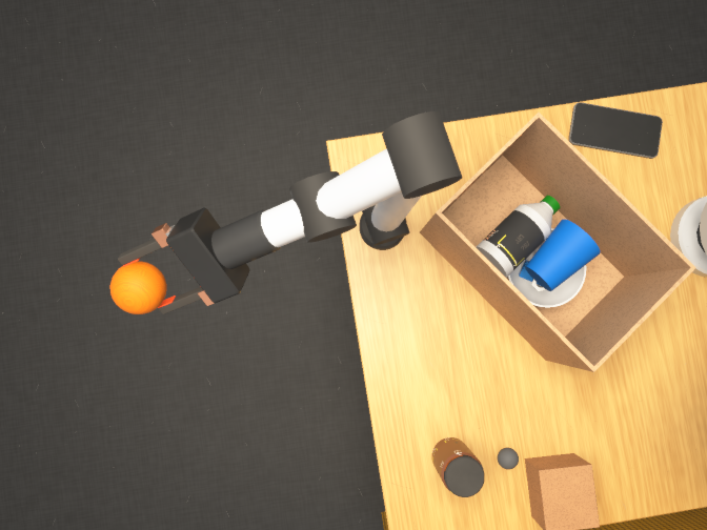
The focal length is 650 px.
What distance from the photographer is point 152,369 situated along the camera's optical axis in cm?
170.6

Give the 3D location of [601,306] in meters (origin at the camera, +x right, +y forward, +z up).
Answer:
(0.404, 1.060, -0.068)

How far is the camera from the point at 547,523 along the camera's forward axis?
3.231ft

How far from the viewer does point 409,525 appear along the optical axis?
3.496ft

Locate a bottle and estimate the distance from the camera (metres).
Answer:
(519,235), 0.991 metres

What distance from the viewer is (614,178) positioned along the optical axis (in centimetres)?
110.8

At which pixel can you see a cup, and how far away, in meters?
(562, 255), 0.976 meters

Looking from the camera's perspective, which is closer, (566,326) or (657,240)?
(657,240)

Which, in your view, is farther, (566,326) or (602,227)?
(566,326)

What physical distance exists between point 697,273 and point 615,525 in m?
0.576

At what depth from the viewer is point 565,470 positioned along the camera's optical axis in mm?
991

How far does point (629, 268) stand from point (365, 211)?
0.440m

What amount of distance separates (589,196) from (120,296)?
2.186ft

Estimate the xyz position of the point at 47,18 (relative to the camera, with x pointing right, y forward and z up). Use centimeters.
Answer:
(-82.2, 177.4, 66.3)

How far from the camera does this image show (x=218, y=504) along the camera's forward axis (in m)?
1.681

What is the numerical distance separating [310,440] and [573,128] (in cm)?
102.4

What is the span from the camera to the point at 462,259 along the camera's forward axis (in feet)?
3.224

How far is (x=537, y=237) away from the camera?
0.998m

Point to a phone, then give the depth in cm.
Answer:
(615,130), 110.6 cm

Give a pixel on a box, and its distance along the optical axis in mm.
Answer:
(562,492), 988 mm
